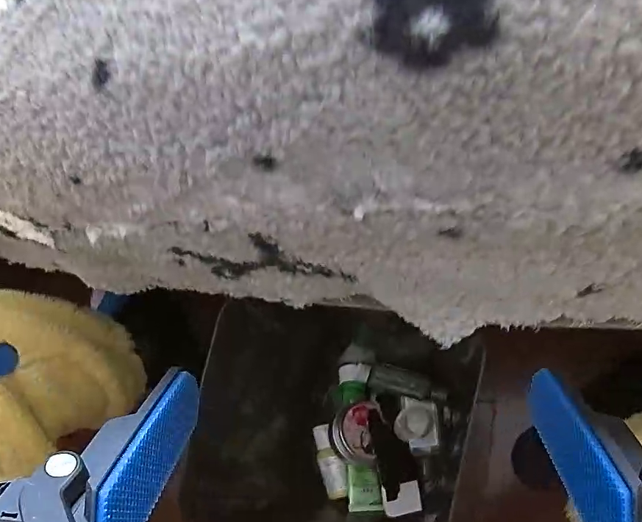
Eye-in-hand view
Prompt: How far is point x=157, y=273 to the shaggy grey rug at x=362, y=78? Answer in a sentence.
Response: That's roughly 21.2cm.

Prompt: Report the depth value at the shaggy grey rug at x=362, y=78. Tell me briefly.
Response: 10.1cm.

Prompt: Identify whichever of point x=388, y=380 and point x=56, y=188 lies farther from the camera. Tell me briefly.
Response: Point x=388, y=380, by depth.

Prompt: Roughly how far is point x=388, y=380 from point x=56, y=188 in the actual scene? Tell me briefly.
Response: Just about 38.3cm.

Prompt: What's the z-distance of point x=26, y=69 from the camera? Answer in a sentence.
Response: That's 13.5cm.

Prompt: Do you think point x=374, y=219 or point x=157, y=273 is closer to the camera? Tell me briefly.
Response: point x=374, y=219

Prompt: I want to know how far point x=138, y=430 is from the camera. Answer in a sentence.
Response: I'd estimate 9.0cm.

